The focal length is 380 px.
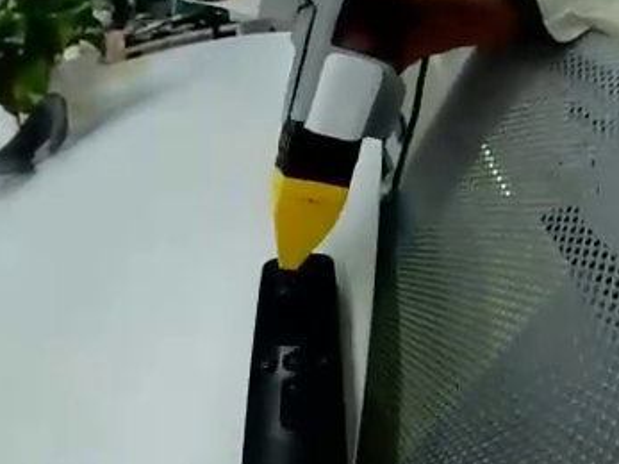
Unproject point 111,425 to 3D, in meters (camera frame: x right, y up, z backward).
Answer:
(-0.090, -0.081, -0.135)

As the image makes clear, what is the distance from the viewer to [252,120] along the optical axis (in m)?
0.41

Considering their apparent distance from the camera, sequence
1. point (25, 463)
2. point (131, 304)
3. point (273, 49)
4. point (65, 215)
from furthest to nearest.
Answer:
point (273, 49) → point (65, 215) → point (131, 304) → point (25, 463)

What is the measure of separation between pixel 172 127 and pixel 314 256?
33.8 centimetres

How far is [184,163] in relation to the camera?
0.34 meters

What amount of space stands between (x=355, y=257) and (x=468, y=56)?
14.9cm

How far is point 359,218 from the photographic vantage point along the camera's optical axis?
0.24 metres

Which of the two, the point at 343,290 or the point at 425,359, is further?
the point at 343,290

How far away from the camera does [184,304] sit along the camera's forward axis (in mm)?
192

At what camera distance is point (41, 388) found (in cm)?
15.2

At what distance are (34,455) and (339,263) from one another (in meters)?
0.19

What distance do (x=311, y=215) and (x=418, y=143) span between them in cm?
12.0

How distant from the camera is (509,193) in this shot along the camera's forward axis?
14.9 centimetres

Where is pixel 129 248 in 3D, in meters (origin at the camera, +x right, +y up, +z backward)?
(-0.122, -0.006, -0.239)

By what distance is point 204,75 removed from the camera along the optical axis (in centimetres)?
68.1

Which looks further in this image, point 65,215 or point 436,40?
point 65,215

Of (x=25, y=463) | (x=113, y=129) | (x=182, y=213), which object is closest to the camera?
(x=25, y=463)

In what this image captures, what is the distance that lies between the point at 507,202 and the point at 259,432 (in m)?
0.14

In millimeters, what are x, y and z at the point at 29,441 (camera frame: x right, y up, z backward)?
(-140, -91, -126)

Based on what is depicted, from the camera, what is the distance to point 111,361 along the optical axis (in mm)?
164

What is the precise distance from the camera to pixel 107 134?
47.0 centimetres

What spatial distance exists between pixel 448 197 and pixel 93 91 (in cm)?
58.3

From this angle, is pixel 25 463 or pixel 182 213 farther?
pixel 182 213
